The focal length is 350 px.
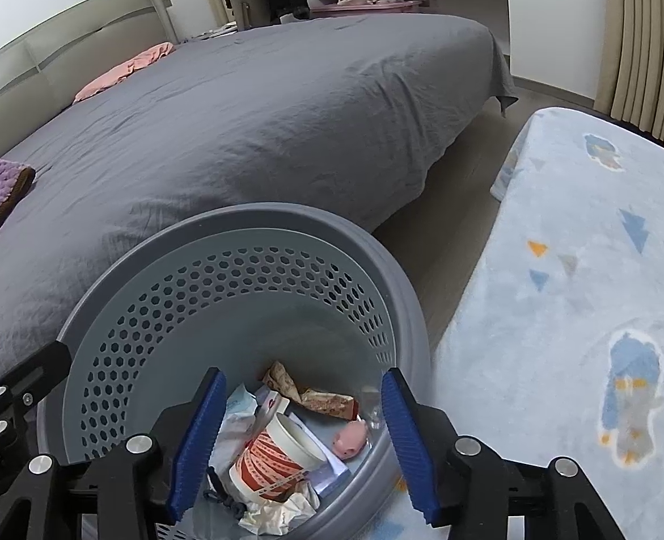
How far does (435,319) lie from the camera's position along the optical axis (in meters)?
0.736

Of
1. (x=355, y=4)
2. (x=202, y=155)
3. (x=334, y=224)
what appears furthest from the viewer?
(x=355, y=4)

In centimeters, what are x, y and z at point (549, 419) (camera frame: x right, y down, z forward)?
(11.3, 7.3, 14.1)

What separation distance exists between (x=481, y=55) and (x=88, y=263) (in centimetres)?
104.8

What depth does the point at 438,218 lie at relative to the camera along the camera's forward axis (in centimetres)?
95.5

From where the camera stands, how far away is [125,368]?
10.35 inches

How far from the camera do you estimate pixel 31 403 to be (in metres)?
0.091

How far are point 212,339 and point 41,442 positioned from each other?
8.17 inches

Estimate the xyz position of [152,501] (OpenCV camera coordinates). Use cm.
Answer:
(-3.6, 4.7, 5.3)

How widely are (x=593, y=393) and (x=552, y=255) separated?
0.103 metres

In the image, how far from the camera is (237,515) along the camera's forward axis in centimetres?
27.2

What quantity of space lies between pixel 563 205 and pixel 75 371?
418 mm

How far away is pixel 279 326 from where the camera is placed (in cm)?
34.6

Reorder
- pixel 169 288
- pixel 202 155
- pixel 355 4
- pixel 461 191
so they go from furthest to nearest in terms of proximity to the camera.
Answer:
pixel 355 4 > pixel 461 191 > pixel 202 155 > pixel 169 288

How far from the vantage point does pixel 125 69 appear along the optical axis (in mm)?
1478

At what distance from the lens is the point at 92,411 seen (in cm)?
20.9

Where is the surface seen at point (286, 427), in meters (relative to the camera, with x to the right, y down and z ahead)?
(-0.042, 0.148, 0.303)

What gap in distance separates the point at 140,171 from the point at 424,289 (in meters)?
0.638

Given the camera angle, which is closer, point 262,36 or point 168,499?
point 168,499

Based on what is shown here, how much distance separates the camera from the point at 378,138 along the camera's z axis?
54.3 cm

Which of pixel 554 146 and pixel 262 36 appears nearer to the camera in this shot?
pixel 554 146

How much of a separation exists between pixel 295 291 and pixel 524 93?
1957 mm

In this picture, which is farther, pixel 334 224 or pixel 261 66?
pixel 261 66
